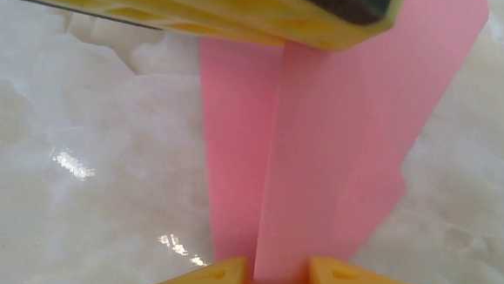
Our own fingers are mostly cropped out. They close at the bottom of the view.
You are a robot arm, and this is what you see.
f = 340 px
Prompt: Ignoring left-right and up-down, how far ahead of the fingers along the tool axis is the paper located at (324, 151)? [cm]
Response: 3 cm.

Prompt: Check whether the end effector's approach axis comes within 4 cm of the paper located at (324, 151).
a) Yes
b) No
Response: a

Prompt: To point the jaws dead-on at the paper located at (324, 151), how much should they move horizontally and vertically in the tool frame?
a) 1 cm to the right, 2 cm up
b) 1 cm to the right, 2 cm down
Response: a

